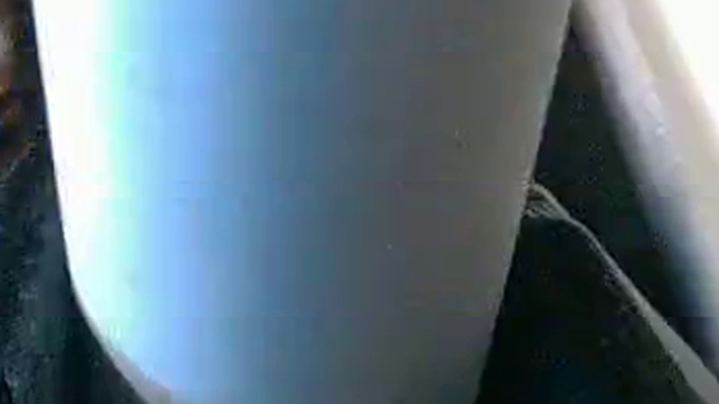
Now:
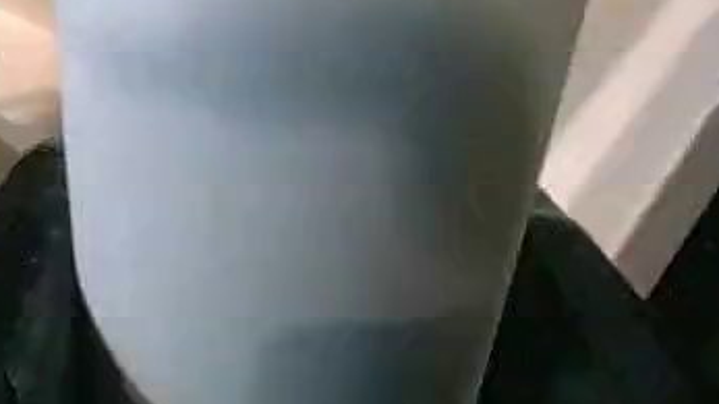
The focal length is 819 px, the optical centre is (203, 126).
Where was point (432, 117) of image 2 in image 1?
moved
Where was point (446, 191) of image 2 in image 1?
moved
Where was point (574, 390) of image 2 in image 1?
on the gripper
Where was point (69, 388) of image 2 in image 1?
on the gripper
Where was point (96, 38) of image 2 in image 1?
moved
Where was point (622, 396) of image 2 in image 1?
on the gripper
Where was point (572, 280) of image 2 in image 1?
on the gripper
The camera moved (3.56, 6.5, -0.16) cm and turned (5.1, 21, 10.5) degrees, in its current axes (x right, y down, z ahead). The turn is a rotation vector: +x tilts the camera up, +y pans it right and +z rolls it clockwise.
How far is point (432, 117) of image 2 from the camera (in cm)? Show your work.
In image 1: it moved, so can't triangulate
Estimated depth ≈ 5.3 cm
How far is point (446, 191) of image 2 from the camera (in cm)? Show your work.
In image 1: it moved, so can't triangulate
Estimated depth ≈ 5.7 cm
